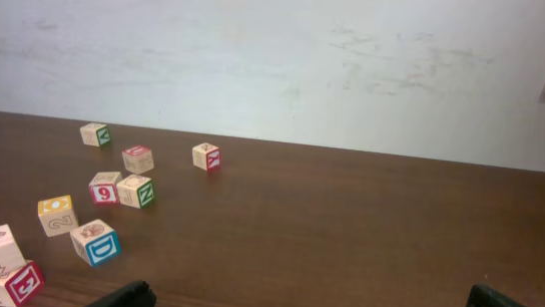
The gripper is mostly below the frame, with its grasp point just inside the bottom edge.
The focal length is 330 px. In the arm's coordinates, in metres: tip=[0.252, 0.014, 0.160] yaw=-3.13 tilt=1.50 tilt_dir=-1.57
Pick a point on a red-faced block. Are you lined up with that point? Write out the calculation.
Red-faced block: pixel (17, 285)
Going straight down, the gripper lands: below the picture
Gap right in the picture ≈ -0.237 m
Gap up in the picture ≈ 0.129 m
Picture right, in the arm's axes = (cos(yaw), sin(yaw)) = (cos(-3.13), sin(-3.13)) = (-1.000, -0.012)
Picture up, in the arm's axes = (-sin(yaw), cos(yaw)) = (0.012, -1.000)
Move = gap right · picture right + gap up · picture up = -0.237 · (-1.000, -0.012) + 0.129 · (0.012, -1.000) = (0.239, -0.126) m
Goal = tip + move = (0.252, 0.014) + (0.239, -0.126) = (0.491, -0.112) m
Length of the move = √(0.239² + (-0.126)²) = 0.270 m
Lined up (within 0.02 m)? 0.270 ≥ 0.02, so no
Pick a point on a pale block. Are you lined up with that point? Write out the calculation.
Pale block: pixel (57, 216)
Going straight down, the gripper lands: below the picture
Gap right in the picture ≈ -0.265 m
Gap up in the picture ≈ 0.223 m
Picture right, in the arm's axes = (cos(yaw), sin(yaw)) = (cos(-3.13), sin(-3.13)) = (-1.000, -0.012)
Picture up, in the arm's axes = (-sin(yaw), cos(yaw)) = (0.012, -1.000)
Move = gap right · picture right + gap up · picture up = -0.265 · (-1.000, -0.012) + 0.223 · (0.012, -1.000) = (0.268, -0.220) m
Goal = tip + move = (0.252, 0.014) + (0.268, -0.220) = (0.520, -0.206) m
Length of the move = √(0.268² + (-0.220)²) = 0.347 m
Lined up (within 0.02 m)? 0.347 ≥ 0.02, so no
